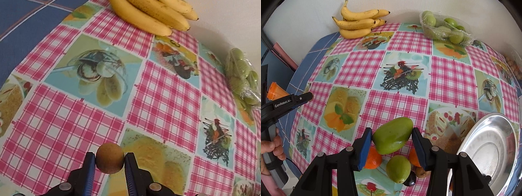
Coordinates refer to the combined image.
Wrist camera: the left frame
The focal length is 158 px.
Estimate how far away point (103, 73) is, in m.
0.225
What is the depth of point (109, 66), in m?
0.232
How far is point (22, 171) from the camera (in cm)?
15.0
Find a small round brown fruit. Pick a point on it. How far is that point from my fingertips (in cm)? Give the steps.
Where the fingertips would meet: pixel (107, 156), depth ≈ 13.1 cm
Small round brown fruit: pixel (109, 158), depth ≈ 11.0 cm
Ahead = object depth − fingertip depth = 11.0 − 13.1 = -2.1 cm
Right of the fingertips ≈ 0.2 cm
Down from the fingertips ≈ -0.4 cm
Straight-line distance = √(ahead² + right² + down²) = √((-2.1)² + 0.2² + (-0.4)²) = 2.1 cm
